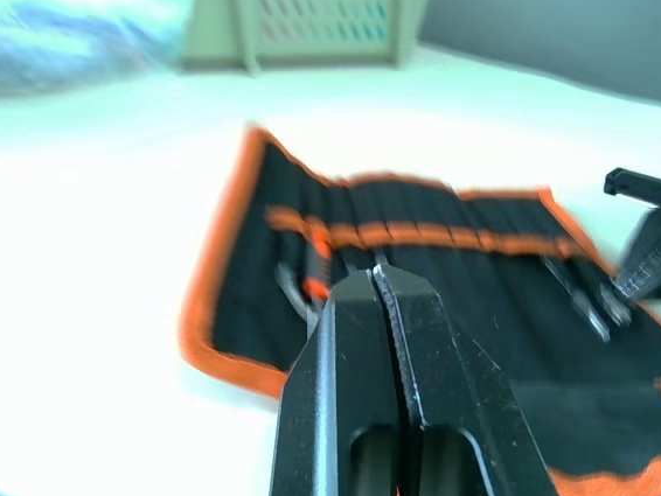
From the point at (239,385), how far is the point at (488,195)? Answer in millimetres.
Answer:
196
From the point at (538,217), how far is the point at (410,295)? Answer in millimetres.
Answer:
217
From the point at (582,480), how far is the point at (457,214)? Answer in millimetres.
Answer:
152
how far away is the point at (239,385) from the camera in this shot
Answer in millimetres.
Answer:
139
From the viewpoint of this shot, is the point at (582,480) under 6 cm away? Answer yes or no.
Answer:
No.
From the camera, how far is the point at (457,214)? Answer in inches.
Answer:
10.0
